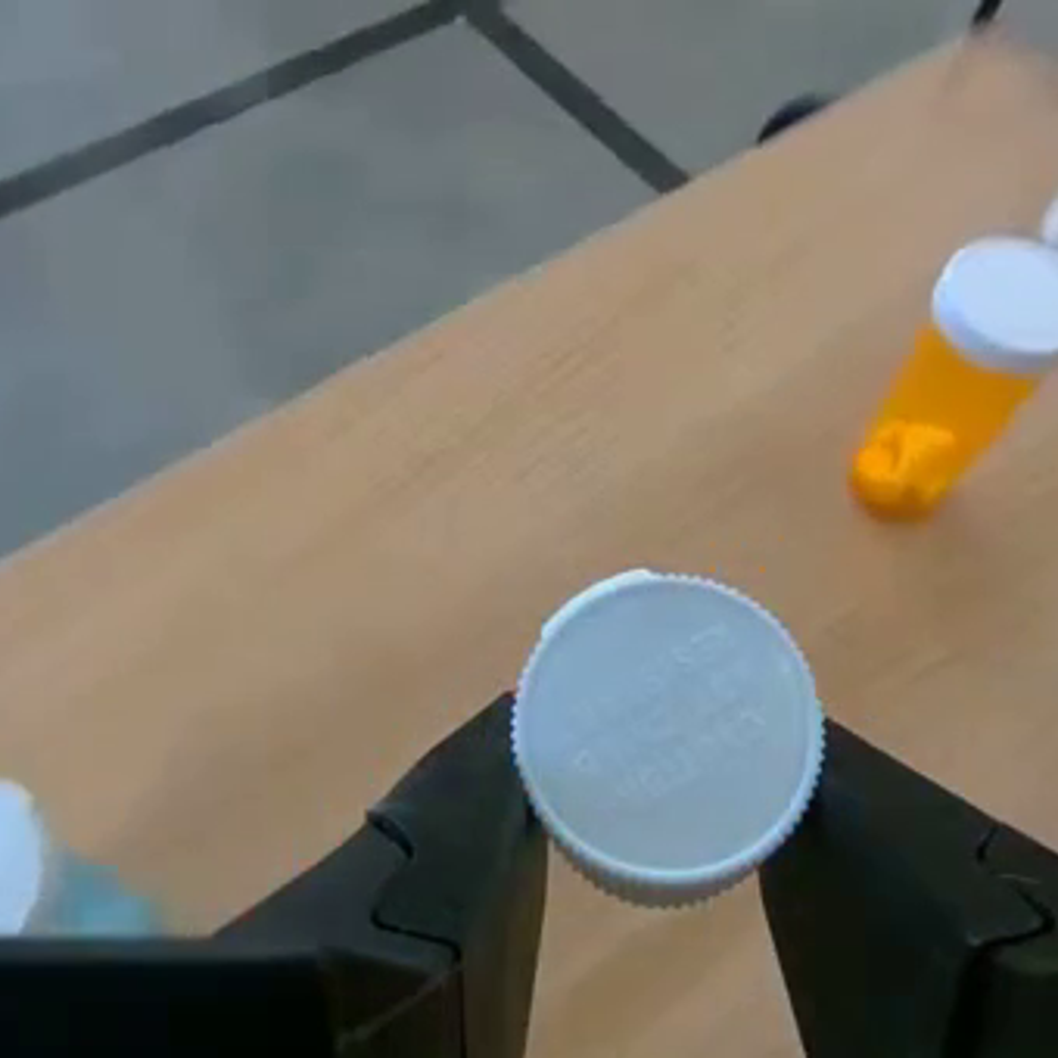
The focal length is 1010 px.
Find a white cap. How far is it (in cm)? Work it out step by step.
Pixel: (667, 714)
Edge pixels: (543, 824), (789, 639)
Apparent size = √((789 - 543)² + (824 - 639)²) = 308 px
Real size ≈ 2.7 cm
Distance = focal length × real size / apparent size = 1010 × 2.7 / 308 = 8.9 cm
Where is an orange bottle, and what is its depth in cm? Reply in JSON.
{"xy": [1012, 297], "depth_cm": 16.7}
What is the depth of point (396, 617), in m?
0.20
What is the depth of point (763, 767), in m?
0.09
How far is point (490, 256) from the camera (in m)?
1.46
